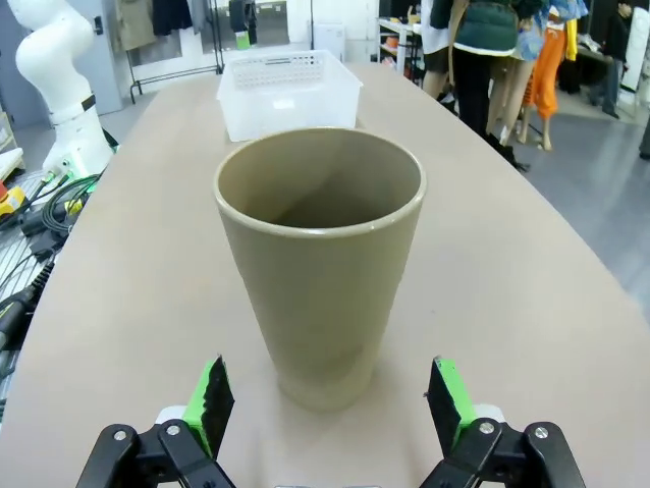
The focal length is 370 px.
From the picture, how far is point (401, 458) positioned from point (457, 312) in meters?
0.133

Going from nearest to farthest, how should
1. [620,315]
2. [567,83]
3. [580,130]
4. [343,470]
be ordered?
[343,470]
[620,315]
[580,130]
[567,83]

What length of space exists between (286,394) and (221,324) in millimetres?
83

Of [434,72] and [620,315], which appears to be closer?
[620,315]

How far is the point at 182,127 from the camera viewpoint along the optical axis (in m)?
0.597

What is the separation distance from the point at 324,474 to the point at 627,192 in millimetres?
2943

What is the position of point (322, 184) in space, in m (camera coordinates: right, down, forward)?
(-0.001, -0.032, 0.199)

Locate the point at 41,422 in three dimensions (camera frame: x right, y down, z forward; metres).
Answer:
(-0.222, 0.137, 0.202)

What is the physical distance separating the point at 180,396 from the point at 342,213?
17.0 centimetres

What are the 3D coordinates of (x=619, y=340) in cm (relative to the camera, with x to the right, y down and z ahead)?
(26.8, 8.5, 25.1)

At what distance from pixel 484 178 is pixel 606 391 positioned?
1.008 feet

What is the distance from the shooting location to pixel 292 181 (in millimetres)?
195

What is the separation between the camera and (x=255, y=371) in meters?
0.252

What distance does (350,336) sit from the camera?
0.167 metres

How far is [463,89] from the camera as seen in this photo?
1.769 m

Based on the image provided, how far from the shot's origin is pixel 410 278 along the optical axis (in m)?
0.318

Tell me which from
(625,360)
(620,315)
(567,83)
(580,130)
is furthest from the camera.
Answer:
(567,83)

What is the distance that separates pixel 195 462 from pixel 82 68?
4124 mm

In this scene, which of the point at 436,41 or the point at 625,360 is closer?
the point at 625,360

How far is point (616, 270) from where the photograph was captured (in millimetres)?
1478

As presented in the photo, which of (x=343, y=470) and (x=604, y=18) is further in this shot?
(x=604, y=18)

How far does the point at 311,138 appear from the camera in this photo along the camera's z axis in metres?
0.182

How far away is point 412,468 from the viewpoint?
0.640 ft
